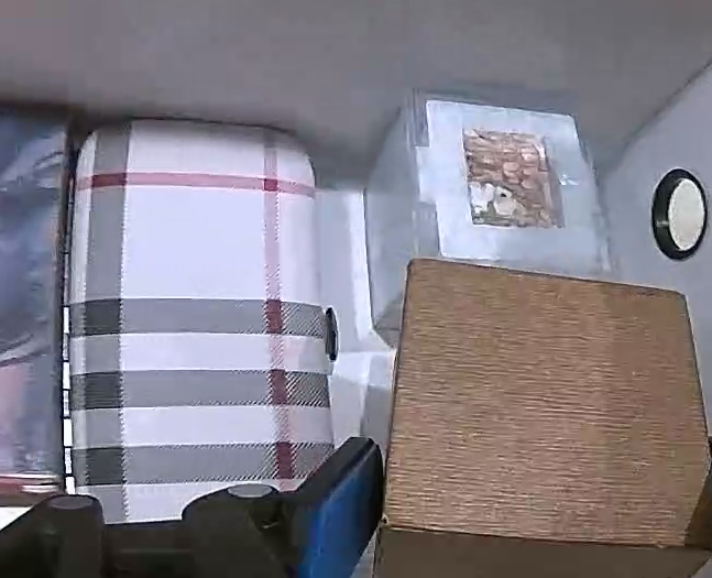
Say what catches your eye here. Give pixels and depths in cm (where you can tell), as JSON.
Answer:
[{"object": "clear plastic box", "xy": [495, 186]}, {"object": "plaid case", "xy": [198, 307], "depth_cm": 17.2}]

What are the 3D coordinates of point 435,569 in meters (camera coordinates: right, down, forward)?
(0.011, 0.046, 0.130)

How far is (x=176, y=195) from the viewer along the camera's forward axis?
17.9 centimetres

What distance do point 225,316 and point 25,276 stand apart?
0.143 ft

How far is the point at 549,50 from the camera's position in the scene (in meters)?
0.164

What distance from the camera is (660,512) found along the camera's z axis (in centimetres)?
11.9

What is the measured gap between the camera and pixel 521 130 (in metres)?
0.183

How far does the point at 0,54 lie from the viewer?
0.515 feet

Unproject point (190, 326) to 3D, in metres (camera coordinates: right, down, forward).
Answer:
(-0.035, 0.008, 0.170)

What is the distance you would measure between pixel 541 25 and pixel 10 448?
0.135 meters

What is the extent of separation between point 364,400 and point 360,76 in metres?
0.074

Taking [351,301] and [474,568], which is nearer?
[474,568]

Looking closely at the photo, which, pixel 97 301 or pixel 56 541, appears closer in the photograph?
pixel 56 541

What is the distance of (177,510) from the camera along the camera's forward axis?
159 mm

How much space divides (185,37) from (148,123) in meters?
0.029

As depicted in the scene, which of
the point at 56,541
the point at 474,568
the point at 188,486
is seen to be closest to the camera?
the point at 56,541

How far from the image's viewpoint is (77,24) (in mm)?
151

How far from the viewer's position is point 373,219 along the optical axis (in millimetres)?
202
